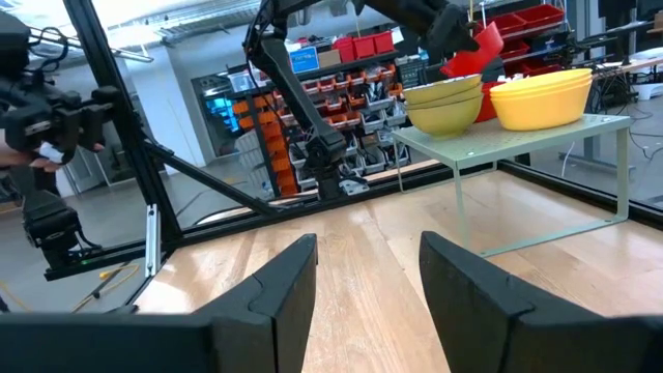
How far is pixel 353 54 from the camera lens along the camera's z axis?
7.078 ft

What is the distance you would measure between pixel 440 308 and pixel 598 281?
361mm

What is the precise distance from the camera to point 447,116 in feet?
1.574

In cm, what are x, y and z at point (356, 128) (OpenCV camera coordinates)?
(16.9, -41.5, 235.1)

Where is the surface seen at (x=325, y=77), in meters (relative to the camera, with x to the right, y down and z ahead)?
(-0.046, -0.729, 2.199)

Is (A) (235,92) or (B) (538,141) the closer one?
(B) (538,141)

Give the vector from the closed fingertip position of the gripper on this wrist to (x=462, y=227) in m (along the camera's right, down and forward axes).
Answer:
(0.157, 0.032, 0.322)

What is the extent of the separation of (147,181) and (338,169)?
0.396 metres

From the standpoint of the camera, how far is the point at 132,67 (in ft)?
15.228

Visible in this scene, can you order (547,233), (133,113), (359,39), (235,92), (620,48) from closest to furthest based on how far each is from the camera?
1. (547,233)
2. (133,113)
3. (359,39)
4. (235,92)
5. (620,48)

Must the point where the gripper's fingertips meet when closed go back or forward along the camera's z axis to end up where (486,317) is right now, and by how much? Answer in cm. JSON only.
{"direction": "back", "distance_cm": 4.2}

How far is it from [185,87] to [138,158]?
15.543 feet

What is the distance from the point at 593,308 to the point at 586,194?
0.251 m

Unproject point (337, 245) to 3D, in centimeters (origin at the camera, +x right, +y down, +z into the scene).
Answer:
(0.8, 9.6, 56.6)

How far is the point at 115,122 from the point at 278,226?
37.4 cm

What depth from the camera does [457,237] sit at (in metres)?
0.496

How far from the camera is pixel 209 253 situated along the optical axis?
659 mm

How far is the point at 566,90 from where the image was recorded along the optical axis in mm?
381

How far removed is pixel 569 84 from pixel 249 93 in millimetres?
2441

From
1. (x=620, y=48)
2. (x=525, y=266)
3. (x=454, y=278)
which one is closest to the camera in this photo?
(x=454, y=278)

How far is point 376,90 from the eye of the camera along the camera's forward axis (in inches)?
87.96

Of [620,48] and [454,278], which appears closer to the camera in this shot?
[454,278]

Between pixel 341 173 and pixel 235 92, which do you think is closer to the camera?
pixel 341 173

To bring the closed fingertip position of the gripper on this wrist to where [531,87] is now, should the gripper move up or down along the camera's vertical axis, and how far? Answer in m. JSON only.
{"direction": "up", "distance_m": 0.139}

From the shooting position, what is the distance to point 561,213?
0.487m

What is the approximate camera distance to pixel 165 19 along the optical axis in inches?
167.10

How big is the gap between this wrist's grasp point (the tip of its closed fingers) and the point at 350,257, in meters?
0.417
